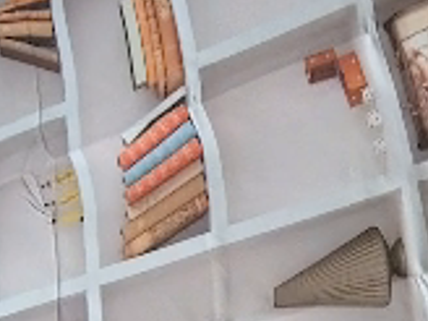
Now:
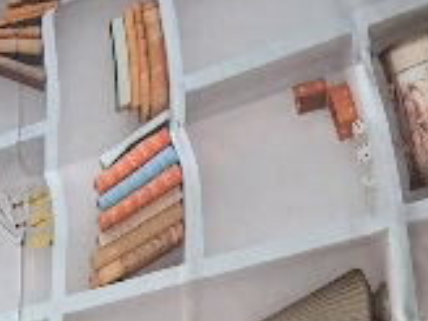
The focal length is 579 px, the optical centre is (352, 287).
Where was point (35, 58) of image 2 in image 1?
[47, 41]
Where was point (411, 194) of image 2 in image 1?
[420, 155]
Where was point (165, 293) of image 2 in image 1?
[196, 260]
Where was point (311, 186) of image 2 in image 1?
[326, 152]
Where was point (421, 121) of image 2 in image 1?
[426, 85]
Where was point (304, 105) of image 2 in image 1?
[314, 75]
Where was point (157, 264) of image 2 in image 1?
[185, 233]
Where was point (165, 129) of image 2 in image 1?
[183, 104]
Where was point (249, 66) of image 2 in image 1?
[259, 39]
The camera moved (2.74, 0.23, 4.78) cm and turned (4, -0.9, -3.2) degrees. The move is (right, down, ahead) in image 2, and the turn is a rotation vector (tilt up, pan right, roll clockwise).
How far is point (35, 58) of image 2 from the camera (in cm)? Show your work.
Same point in image 1: (47, 41)
Lens distortion: small, but non-square pixels can throw off triangulation
Estimated depth ≈ 67.1 cm
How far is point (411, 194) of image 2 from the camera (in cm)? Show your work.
Same point in image 1: (420, 155)
Lens distortion: small, but non-square pixels can throw off triangulation
Estimated depth ≈ 51.8 cm
